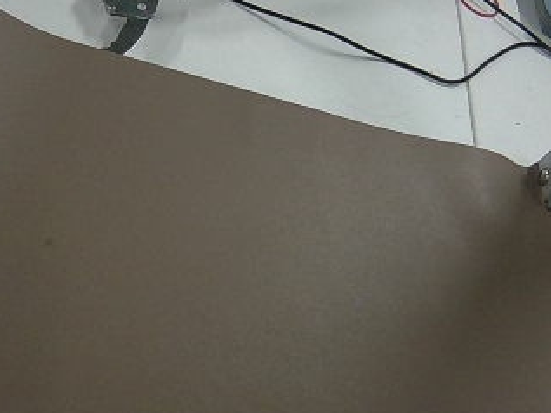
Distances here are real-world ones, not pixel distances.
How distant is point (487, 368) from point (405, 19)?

38.2 centimetres

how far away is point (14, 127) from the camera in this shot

35.7 centimetres

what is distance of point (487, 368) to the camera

37.7 centimetres

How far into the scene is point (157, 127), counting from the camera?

38.5 centimetres

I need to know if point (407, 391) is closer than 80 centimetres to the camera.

yes

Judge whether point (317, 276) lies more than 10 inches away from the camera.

yes

